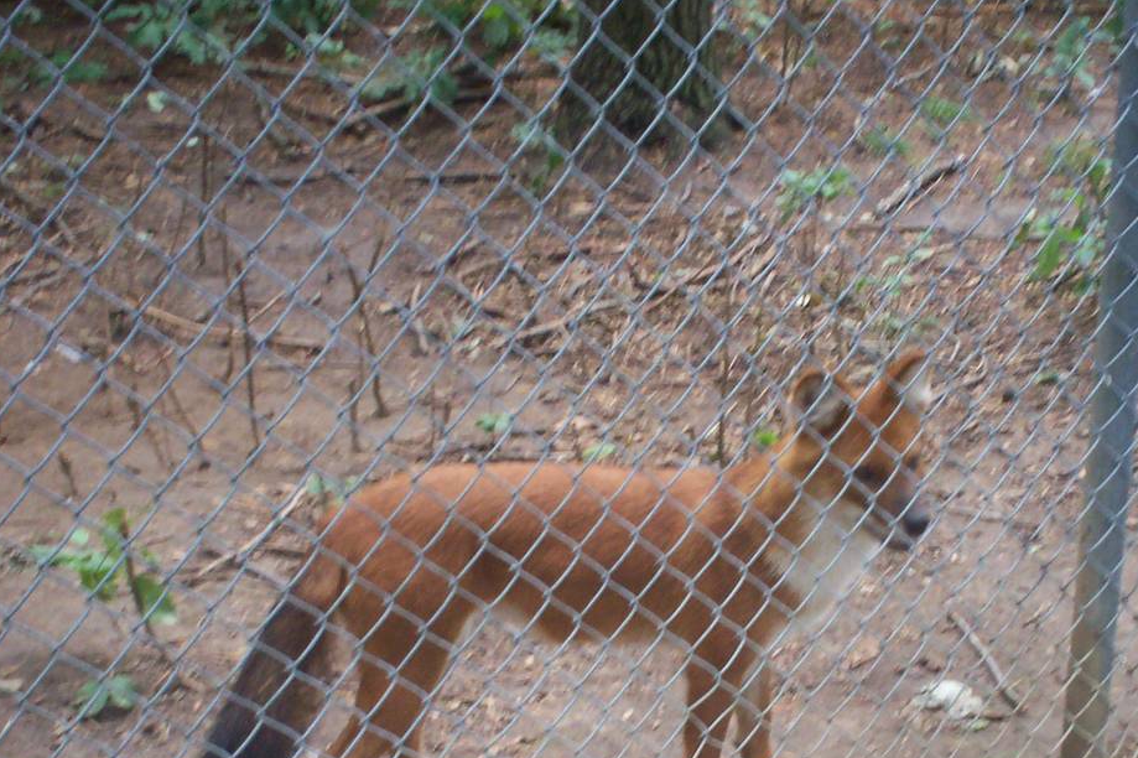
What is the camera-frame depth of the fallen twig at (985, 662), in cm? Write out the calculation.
Edges: (953, 609), (1020, 711)
Real size across the view ≈ 18.5 cm
Apparent size = √((1020 − 953)² + (711 − 609)²) = 122 px
Focal length ≈ 2060 px
Distance from the camera = focal length × real size / apparent size = 2060 × 18.5 / 122 = 312.4 cm
